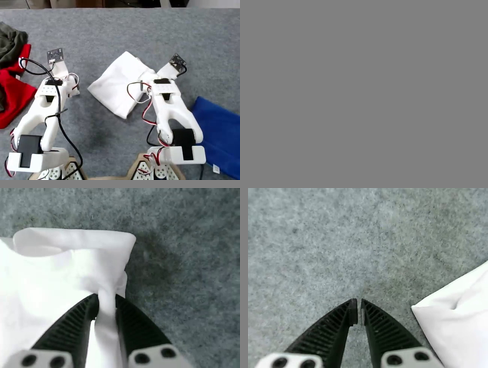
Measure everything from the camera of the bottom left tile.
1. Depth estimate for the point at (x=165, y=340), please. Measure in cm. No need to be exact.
Approx. 9 cm
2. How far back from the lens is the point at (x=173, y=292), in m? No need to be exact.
Approx. 0.12 m
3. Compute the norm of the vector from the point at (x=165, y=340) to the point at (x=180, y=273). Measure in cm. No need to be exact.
Approx. 5 cm
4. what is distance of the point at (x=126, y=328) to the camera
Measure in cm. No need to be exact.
Approx. 9 cm
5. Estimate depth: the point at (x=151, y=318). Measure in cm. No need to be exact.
Approx. 13 cm
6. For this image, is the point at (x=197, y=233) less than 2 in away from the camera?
Nope
